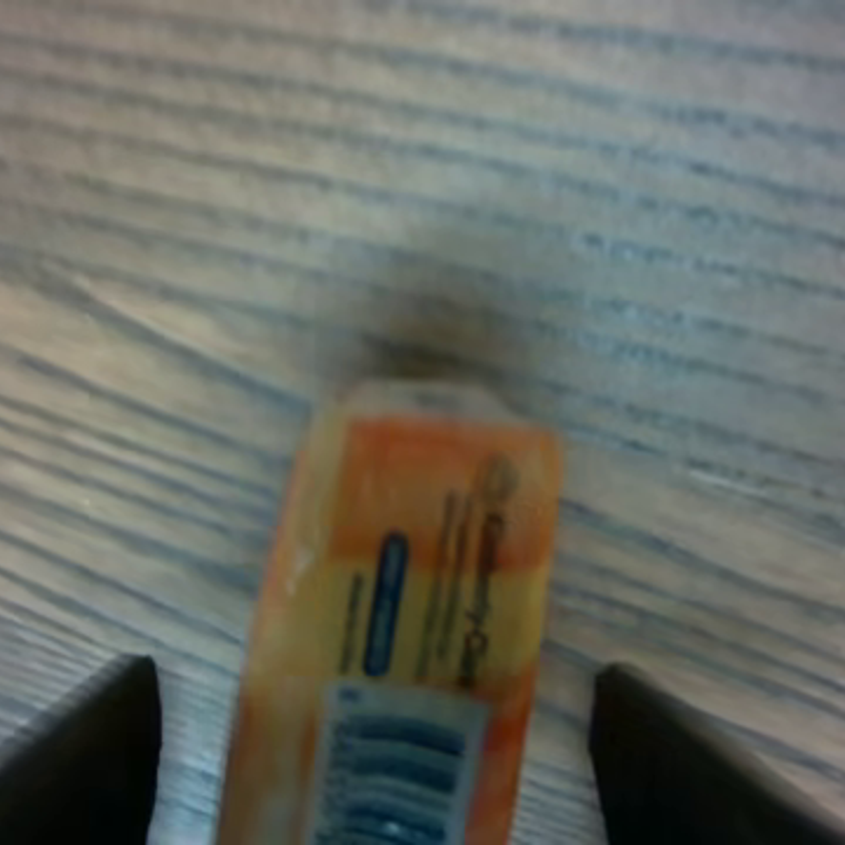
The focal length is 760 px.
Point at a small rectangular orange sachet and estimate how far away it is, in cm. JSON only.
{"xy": [386, 693], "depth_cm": 7.0}
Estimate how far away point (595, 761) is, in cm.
9.2
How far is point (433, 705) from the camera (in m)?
0.07
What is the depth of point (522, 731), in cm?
7.5
